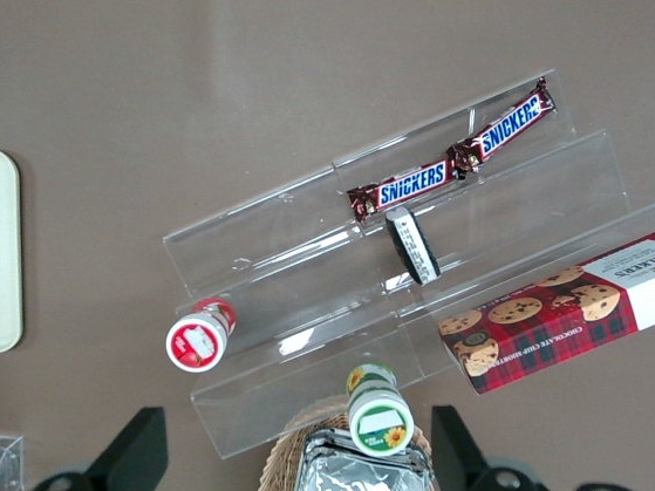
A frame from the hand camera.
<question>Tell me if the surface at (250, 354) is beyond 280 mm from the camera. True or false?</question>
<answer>true</answer>
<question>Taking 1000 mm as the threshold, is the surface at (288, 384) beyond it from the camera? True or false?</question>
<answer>false</answer>
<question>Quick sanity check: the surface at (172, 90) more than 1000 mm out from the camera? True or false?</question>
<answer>false</answer>
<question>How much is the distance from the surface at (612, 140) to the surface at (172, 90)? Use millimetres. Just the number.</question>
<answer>532</answer>
